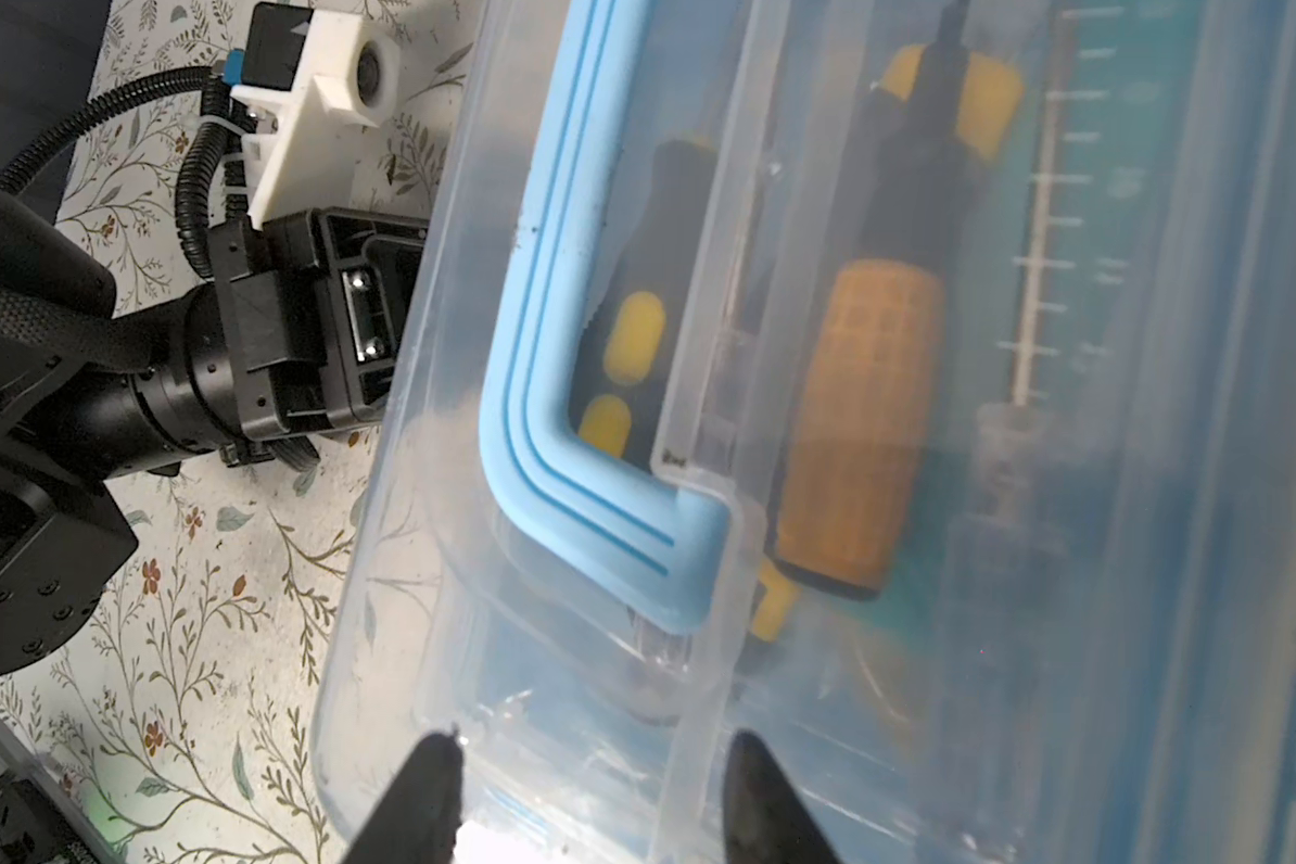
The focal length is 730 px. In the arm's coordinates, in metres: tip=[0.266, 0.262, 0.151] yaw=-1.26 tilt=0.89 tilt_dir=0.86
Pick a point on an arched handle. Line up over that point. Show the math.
Arched handle: pixel (541, 265)
Going straight down, the gripper lands at: (848, 658)
Offset right in the image ~ -0.019 m
Offset up in the image ~ 0.075 m
Image right, in the arm's axes = (cos(yaw), sin(yaw)) = (cos(-1.26), sin(-1.26)) = (0.306, -0.952)
Image up, in the arm's axes = (-sin(yaw), cos(yaw)) = (0.952, 0.306)
Move = offset right * image right + offset up * image up = -0.019 * (0.306, -0.952) + 0.075 * (0.952, 0.306) = (0.066, 0.041) m
Target = tip + move = (0.266, 0.262) + (0.066, 0.041) = (0.332, 0.303) m
Length of the move = sqrt(0.066**2 + 0.041**2) = 0.078 m
Already lined up (within 0.02 m)? 0.078 >= 0.02, so no
